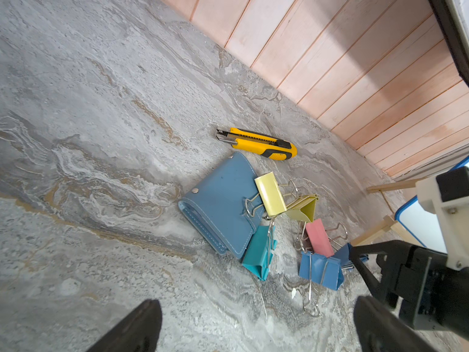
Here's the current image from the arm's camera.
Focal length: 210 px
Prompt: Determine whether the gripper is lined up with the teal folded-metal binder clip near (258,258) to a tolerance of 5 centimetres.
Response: no

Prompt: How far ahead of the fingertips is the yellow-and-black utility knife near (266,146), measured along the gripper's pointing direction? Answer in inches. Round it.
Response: 9 inches

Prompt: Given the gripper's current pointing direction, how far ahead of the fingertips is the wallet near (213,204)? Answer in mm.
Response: 111 millimetres

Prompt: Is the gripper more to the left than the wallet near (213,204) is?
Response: no

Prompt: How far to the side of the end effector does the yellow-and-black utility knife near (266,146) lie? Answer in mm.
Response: right: 12 millimetres

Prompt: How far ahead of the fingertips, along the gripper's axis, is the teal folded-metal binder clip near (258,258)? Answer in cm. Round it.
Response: 10 centimetres

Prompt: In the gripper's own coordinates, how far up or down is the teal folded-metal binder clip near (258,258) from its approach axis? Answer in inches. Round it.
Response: down: 3 inches

